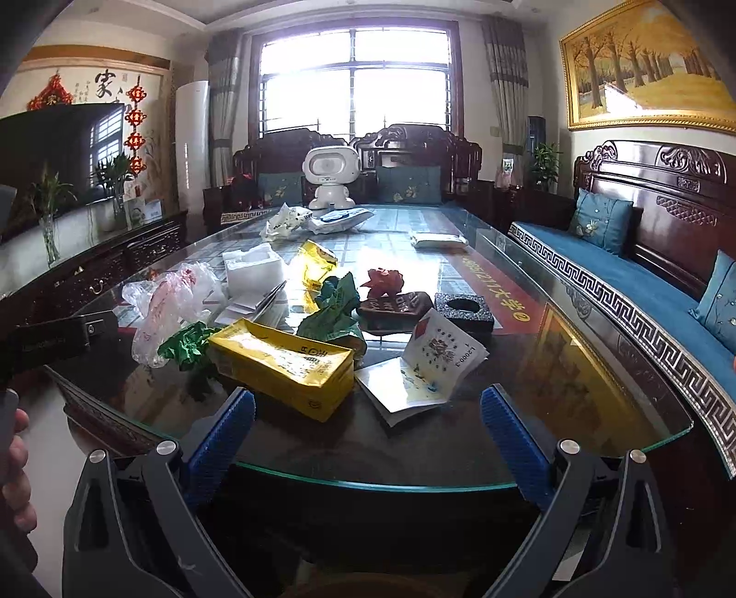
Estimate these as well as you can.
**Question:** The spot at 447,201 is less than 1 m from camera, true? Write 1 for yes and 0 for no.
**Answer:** 0

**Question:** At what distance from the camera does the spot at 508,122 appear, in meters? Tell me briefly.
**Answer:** Looks like 1.81 m.

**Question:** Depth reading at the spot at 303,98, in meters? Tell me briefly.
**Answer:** I'd estimate 2.07 m.

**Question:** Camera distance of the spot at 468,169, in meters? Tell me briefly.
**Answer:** I'd say 2.04 m.

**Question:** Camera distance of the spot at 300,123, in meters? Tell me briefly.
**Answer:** The depth is 2.19 m.

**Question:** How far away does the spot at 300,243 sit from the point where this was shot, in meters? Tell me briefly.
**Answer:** 0.66 m from the camera.

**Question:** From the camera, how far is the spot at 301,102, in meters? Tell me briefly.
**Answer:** 2.09 m, roughly.

